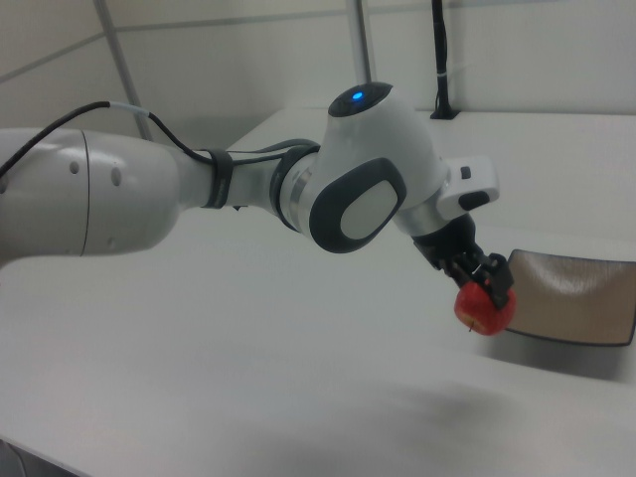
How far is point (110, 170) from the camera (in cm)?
48.7
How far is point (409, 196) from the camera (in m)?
0.655
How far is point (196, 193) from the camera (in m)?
0.639
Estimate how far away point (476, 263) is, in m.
0.731
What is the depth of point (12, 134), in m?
0.477
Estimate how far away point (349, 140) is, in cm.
60.4
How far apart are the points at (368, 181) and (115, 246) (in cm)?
24.7
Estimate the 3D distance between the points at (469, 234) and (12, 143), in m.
0.492
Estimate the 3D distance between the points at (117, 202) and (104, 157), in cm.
3.8
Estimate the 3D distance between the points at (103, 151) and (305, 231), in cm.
22.1
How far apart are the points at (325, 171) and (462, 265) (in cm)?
24.5
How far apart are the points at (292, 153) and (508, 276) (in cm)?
30.3
